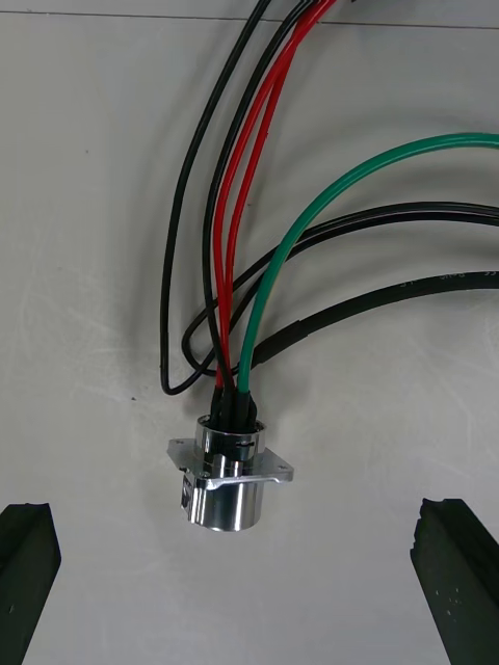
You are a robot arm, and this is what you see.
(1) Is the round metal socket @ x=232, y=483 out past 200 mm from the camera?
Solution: No.
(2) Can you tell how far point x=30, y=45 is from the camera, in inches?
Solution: 3.8 in.
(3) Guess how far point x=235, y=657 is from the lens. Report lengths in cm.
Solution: 19.9 cm.
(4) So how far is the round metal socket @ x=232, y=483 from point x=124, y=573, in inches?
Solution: 4.1 in.
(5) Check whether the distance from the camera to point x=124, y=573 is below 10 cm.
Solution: No.
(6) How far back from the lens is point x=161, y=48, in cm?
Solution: 9.7 cm.
